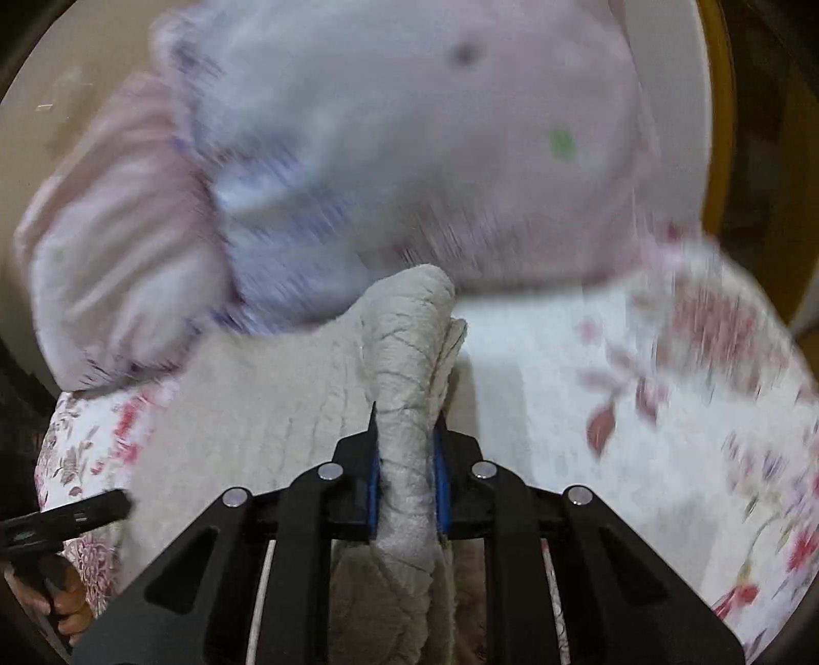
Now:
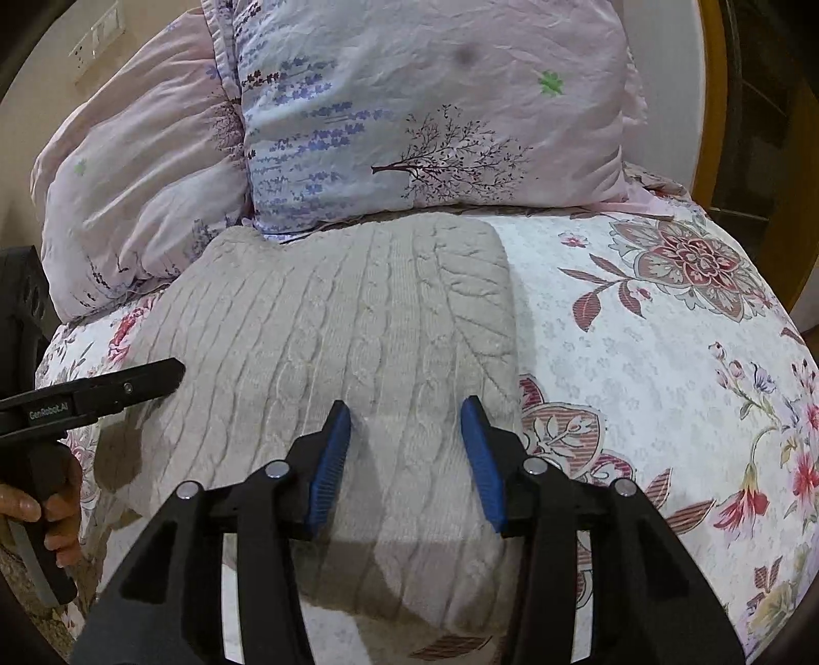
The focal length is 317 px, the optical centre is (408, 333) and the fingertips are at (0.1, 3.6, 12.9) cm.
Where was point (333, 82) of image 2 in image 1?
[309, 161]
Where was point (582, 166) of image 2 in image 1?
[593, 230]
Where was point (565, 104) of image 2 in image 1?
[575, 163]
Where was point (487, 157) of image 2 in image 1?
[489, 233]
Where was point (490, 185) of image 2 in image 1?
[492, 263]
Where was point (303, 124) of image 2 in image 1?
[280, 210]
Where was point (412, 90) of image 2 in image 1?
[399, 166]
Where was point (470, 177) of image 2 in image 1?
[471, 259]
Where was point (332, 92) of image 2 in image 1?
[308, 174]
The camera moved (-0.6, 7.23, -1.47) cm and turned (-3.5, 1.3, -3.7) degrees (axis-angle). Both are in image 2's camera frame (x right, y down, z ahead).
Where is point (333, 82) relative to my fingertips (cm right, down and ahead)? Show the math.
Match in image 1: (309, 161)
Lens distortion: too large to triangulate
Estimated depth ~ 20.0 cm
Right of the camera ~ -6.4 cm
Down from the camera ~ -21.4 cm
From the fingertips = (right, down, depth) - fingertips = (-6.4, -21.4, 20.0) - (0.1, 3.6, 12.9) = (-6.5, -25.0, 7.1) cm
If I closed now, would that point be between the fingertips? no
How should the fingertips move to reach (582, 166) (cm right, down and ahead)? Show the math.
Match in image 1: (593, 230)
Lens distortion: too large to triangulate
Estimated depth ~ 22.9 cm
Right of the camera ~ 15.9 cm
Down from the camera ~ -15.3 cm
From the fingertips = (right, down, depth) - fingertips = (15.9, -15.3, 22.9) - (0.1, 3.6, 12.9) = (15.8, -18.9, 10.0) cm
If I closed now, would that point be between the fingertips? no
